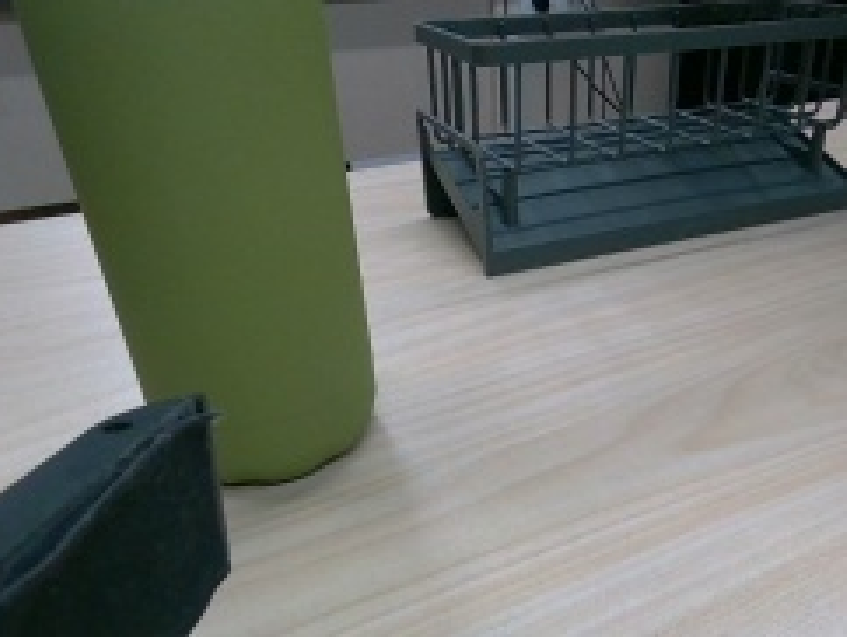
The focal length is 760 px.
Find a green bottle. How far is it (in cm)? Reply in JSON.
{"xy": [176, 40], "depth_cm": 16.6}
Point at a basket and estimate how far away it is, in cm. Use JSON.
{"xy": [670, 155], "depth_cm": 43.4}
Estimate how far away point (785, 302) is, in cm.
33.6
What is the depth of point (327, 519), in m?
0.219
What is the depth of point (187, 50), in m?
0.168
